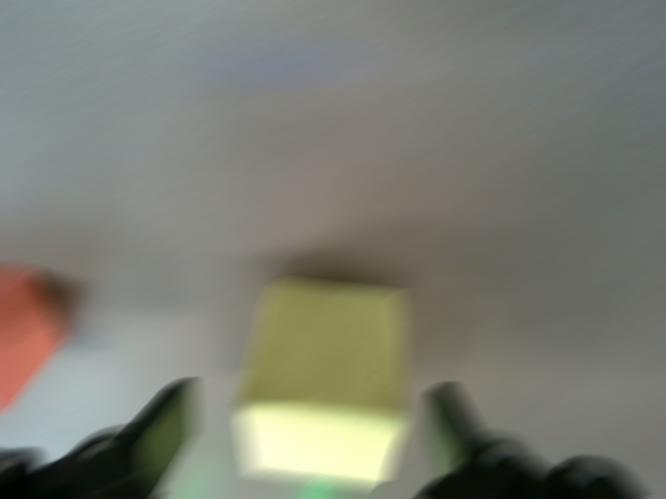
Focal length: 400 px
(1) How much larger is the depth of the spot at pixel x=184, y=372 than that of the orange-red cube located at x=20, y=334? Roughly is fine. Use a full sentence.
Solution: Subtracting the depth of the orange-red cube located at x=20, y=334 from that of the spot at pixel x=184, y=372 gives 4 cm.
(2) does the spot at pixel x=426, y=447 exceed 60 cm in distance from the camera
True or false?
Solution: False.
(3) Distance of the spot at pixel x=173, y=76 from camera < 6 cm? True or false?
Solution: False.
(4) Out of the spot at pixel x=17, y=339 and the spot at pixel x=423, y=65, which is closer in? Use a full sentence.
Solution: For the spot at pixel x=17, y=339 versus the spot at pixel x=423, y=65, closer to the camera is the spot at pixel x=423, y=65.
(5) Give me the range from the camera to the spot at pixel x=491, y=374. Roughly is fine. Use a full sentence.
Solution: In this image, the depth of the spot at pixel x=491, y=374 is roughly 22 cm.
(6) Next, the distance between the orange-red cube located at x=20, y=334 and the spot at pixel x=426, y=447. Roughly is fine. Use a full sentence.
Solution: distance from the orange-red cube located at x=20, y=334 to the spot at pixel x=426, y=447 is roughly 25 cm
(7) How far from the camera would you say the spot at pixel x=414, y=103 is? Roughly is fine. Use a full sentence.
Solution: Looking through the camera, the spot at pixel x=414, y=103 is about 13 cm away.
